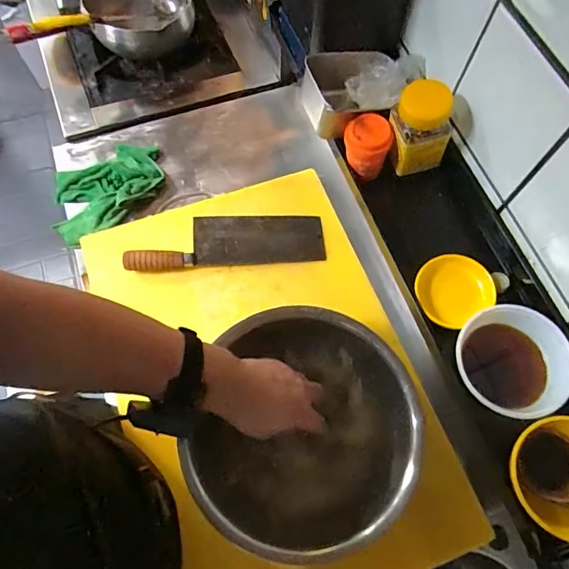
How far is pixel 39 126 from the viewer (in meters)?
1.659

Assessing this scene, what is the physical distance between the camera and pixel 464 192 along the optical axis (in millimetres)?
608

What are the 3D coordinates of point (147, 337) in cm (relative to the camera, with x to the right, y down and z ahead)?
(-12.7, 4.9, 41.3)

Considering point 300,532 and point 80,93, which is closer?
point 300,532

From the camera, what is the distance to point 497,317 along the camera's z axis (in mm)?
489

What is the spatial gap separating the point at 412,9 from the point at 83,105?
57.0 centimetres

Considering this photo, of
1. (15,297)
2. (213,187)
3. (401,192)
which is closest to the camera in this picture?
(15,297)

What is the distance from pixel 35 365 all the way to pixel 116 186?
0.428 meters

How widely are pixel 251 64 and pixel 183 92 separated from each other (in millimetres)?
146

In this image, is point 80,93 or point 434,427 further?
point 80,93

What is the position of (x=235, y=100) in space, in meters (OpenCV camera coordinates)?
(-0.090, -0.339, 0.817)

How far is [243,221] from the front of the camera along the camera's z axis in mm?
690

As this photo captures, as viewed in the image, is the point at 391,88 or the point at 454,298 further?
the point at 391,88

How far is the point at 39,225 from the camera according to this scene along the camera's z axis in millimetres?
1519

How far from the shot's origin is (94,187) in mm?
724

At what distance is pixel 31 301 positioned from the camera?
1.153 feet

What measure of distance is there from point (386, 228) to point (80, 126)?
0.562 meters

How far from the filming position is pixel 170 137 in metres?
0.766

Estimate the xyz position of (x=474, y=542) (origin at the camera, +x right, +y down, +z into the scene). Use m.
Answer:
(0.228, 0.310, 0.532)

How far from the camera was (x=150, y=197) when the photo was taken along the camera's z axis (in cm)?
72.5

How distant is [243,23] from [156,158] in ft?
1.114

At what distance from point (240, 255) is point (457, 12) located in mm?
418

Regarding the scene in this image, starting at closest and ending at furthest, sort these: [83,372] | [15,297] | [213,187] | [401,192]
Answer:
[15,297] < [83,372] < [401,192] < [213,187]
